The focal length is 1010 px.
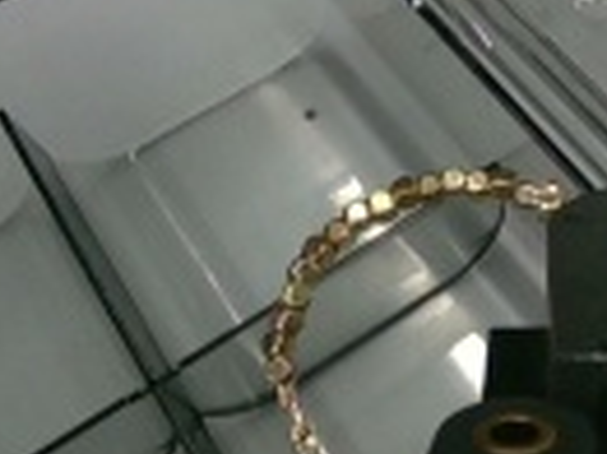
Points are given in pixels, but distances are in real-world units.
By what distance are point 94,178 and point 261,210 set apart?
32 mm

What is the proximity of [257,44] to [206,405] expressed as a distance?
0.07m

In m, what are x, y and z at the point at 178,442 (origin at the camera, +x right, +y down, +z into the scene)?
(-0.018, 0.033, 0.163)

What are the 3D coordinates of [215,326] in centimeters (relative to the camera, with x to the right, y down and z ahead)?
(-1.3, 1.7, 17.8)

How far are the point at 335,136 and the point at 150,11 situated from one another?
39 millimetres

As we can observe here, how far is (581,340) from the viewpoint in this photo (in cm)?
7.7

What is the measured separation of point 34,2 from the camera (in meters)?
0.17

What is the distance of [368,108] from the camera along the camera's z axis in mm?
193

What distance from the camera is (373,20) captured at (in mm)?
172

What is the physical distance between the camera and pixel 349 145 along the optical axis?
0.626 feet

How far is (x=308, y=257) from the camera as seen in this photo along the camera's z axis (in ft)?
0.53

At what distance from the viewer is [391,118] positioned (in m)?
0.19

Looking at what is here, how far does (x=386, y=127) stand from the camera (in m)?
0.19

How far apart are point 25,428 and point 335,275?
0.180ft
